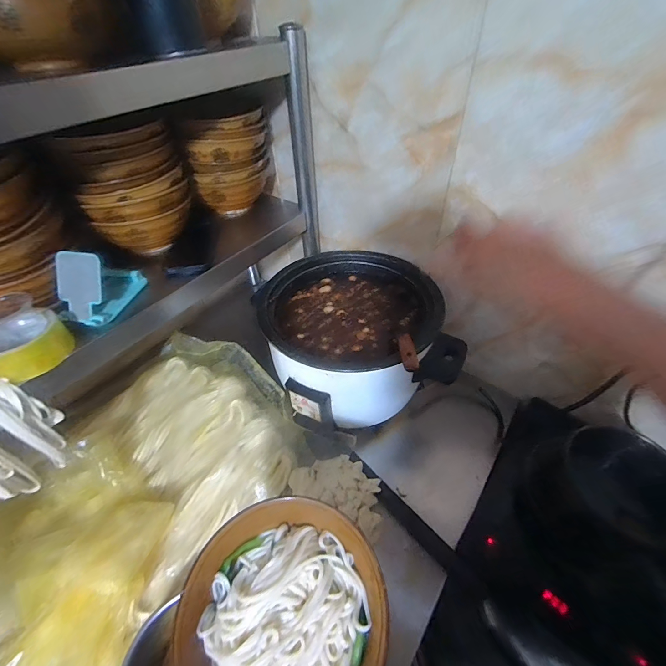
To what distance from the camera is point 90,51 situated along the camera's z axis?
0.390 m

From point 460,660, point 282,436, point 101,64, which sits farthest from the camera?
point 460,660

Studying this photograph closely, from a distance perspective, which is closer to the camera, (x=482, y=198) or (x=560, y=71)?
(x=560, y=71)

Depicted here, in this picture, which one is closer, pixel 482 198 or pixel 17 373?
pixel 17 373

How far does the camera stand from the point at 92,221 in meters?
0.520

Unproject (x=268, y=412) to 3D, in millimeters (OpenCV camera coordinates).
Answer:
(-128, 157, 667)

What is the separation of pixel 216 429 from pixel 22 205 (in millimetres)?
452

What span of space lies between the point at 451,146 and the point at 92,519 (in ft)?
2.564

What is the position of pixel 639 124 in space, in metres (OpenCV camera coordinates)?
(0.351, -0.239, 0.386)

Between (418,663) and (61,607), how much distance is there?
0.738 meters

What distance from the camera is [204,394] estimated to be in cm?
71.9

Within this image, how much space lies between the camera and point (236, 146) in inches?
23.35

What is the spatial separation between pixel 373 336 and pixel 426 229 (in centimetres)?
22.2

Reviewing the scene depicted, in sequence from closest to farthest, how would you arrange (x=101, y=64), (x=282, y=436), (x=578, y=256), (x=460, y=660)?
(x=101, y=64)
(x=578, y=256)
(x=282, y=436)
(x=460, y=660)

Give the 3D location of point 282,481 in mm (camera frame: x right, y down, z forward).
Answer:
(-88, 257, 582)

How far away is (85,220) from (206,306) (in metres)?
0.400

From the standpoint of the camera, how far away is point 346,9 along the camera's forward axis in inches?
18.98

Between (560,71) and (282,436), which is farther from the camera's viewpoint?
(282,436)

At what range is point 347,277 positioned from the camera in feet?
2.329

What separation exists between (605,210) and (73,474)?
2.986 ft

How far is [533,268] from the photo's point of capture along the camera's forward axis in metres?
0.526

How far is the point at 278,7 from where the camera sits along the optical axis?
1.798 ft

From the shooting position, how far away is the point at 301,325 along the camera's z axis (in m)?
0.613
